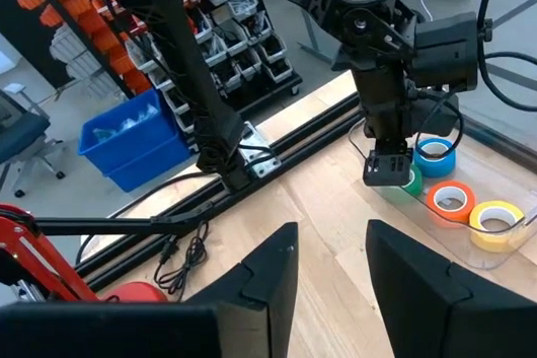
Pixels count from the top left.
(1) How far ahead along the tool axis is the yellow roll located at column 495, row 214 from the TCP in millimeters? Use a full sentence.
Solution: The axial distance from the jaws to the yellow roll located at column 495, row 214 is 280 millimeters.
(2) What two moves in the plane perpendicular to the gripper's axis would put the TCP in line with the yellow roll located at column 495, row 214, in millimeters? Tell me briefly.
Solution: Shift 241 millimeters right and 135 millimeters down.
